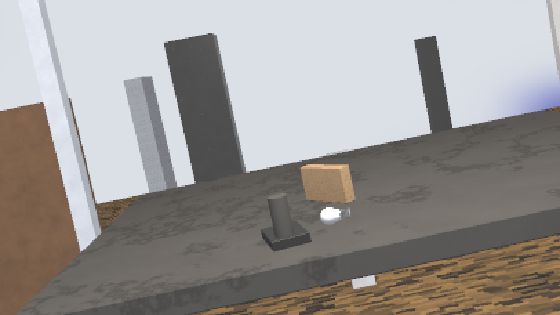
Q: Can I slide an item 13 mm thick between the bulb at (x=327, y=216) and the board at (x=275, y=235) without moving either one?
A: yes
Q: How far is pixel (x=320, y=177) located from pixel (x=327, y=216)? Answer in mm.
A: 135
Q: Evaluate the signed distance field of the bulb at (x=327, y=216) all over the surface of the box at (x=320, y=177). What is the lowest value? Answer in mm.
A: 82
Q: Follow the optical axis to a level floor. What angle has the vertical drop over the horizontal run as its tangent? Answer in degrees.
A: 8
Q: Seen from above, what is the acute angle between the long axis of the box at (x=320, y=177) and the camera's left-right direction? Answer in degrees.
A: 55
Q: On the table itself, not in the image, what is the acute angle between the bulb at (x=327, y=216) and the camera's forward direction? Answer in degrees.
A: 79
